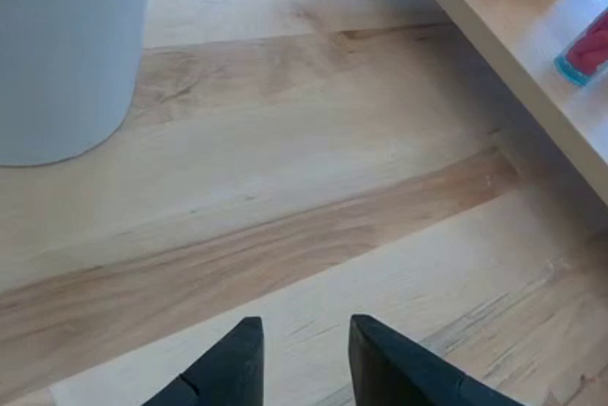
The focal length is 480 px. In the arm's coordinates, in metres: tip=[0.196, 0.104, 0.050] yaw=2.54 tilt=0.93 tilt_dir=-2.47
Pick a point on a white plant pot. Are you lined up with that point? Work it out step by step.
White plant pot: pixel (2, 62)
Where the gripper would land if it went straight down: (228, 397)
Error right in the picture ≈ -0.082 m
Error up in the picture ≈ 0.072 m
Picture right, in the arm's axes = (cos(yaw), sin(yaw)) = (cos(2.54), sin(2.54)) = (-0.824, 0.566)
Picture up, in the arm's axes = (-sin(yaw), cos(yaw)) = (-0.566, -0.824)
Move = error right * picture right + error up * picture up = -0.082 * (-0.824, 0.566) + 0.072 * (-0.566, -0.824) = (0.027, -0.106) m
Target = tip + move = (0.196, 0.104) + (0.027, -0.106) = (0.223, -0.002) m
Distance to move = sqrt(0.027^2 + (-0.106)^2) = 0.109 m
Lined up (within 0.02 m)? 0.109 >= 0.02, so no
